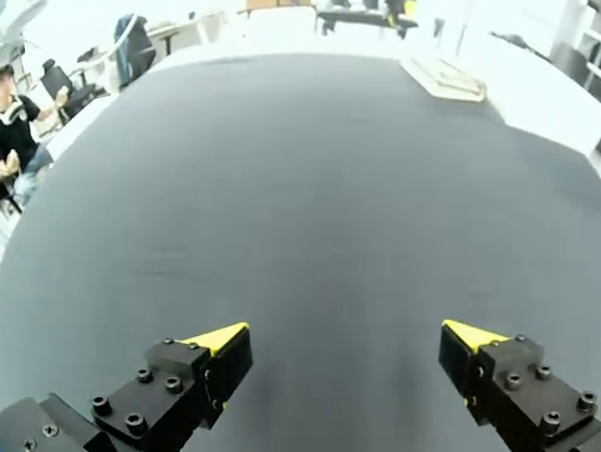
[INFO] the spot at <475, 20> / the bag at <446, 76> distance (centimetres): 248.8
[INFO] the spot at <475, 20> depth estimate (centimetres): 158.0
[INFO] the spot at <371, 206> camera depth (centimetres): 26.5
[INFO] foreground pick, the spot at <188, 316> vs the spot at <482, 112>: spot at <188, 316>
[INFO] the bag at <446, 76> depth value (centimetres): 42.8
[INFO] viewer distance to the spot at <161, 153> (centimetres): 34.7
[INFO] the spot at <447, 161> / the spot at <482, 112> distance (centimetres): 24.5
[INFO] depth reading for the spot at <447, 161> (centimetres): 30.8
